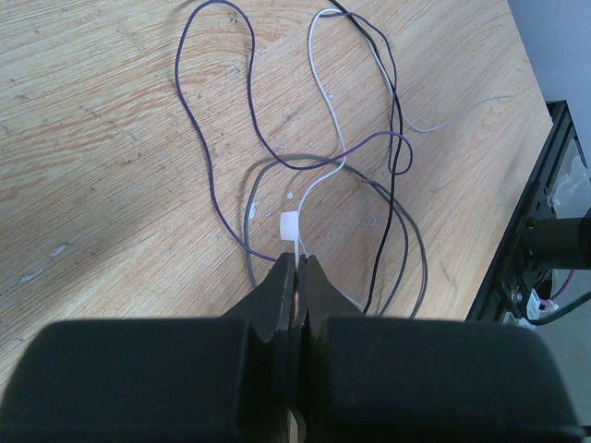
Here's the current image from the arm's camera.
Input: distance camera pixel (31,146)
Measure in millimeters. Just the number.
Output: 168
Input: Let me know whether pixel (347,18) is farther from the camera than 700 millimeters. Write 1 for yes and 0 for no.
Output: 0
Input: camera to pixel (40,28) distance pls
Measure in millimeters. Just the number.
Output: 173
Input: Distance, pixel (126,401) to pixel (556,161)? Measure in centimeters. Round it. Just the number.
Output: 69
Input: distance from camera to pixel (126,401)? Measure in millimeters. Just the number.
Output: 30
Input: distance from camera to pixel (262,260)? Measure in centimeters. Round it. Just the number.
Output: 24
